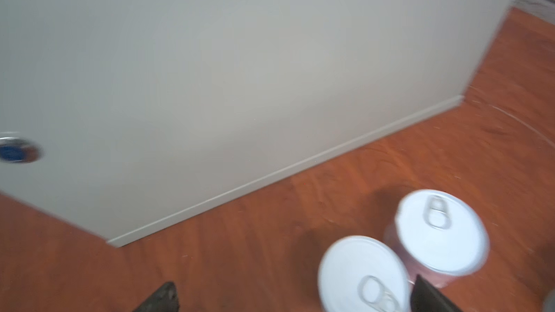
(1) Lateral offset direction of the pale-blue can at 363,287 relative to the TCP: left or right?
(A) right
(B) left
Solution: A
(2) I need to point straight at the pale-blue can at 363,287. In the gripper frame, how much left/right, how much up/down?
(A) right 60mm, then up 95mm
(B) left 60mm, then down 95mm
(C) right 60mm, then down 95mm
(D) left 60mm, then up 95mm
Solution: C
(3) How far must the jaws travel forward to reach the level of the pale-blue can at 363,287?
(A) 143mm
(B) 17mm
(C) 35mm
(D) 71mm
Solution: D
